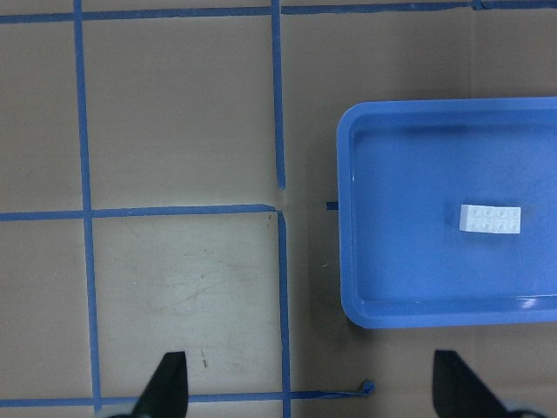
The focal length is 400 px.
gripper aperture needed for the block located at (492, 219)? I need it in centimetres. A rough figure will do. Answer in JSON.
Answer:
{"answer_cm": 3}
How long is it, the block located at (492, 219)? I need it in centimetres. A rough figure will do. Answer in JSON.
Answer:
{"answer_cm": 7}
